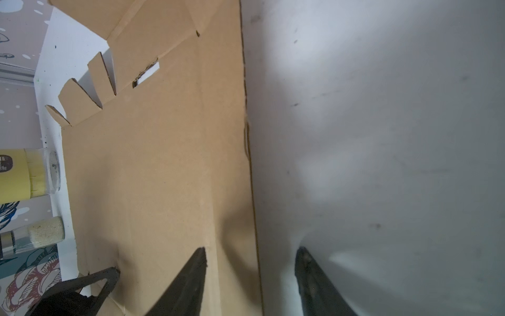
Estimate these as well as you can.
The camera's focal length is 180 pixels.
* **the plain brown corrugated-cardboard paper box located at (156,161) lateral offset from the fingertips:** 7.7 cm to the left.
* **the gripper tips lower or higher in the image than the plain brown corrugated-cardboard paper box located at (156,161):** Lower.
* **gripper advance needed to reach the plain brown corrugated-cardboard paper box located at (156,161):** 6.9 cm.
